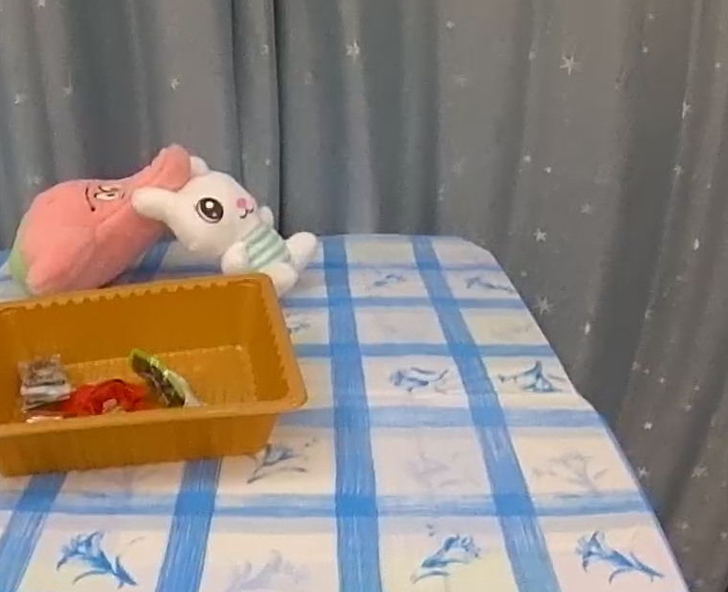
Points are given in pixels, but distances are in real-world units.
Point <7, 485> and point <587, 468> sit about 458 millimeters from each other.
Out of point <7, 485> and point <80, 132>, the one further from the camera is point <80, 132>.
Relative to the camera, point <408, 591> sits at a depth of 421 millimeters.
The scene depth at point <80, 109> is 967 millimeters.
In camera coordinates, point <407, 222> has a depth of 1055 millimeters.
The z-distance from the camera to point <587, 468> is 545 millimeters.
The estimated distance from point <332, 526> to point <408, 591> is 77 millimeters.
